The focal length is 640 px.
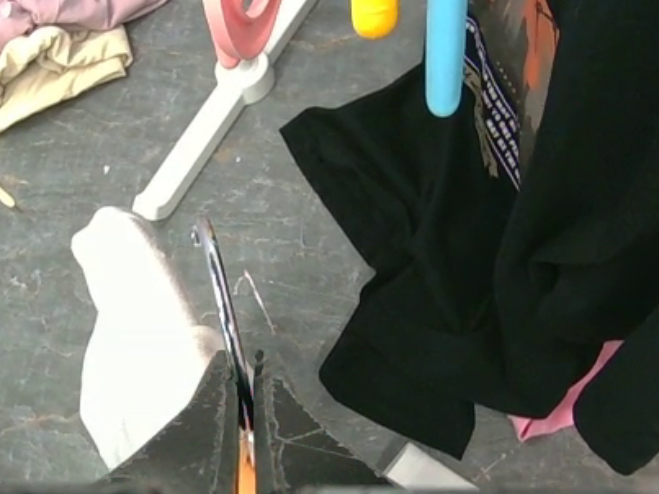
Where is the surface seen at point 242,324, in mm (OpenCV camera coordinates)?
(-79, 70, 572)

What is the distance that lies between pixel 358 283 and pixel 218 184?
7.03 inches

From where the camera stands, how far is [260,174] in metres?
0.64

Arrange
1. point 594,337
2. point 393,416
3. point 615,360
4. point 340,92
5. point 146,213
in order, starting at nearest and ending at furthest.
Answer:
point 615,360 < point 594,337 < point 393,416 < point 146,213 < point 340,92

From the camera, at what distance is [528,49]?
45.3 centimetres

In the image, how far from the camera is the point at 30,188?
0.67 m

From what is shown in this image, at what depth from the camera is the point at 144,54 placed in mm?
722

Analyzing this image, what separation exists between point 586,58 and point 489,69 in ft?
0.90

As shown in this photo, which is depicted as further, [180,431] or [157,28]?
[157,28]

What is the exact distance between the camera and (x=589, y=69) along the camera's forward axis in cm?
25.8

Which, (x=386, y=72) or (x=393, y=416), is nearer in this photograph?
(x=393, y=416)

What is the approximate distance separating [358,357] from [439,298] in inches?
3.26

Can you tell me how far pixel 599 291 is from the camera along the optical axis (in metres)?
0.34

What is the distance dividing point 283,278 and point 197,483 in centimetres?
51.3

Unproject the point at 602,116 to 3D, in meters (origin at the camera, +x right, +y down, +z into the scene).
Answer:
(0.106, -0.050, 0.268)

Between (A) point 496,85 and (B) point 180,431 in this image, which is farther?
(A) point 496,85

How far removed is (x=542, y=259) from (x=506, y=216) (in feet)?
0.64

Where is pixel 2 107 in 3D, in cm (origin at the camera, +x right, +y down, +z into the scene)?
(-36.0, -15.5, 68.0)

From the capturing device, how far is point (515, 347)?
45.0 cm

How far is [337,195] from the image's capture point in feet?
1.98

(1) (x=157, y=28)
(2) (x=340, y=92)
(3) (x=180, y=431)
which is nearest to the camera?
(3) (x=180, y=431)

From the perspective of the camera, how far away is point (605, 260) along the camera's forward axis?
12.37 inches

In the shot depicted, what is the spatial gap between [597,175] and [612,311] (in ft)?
0.28
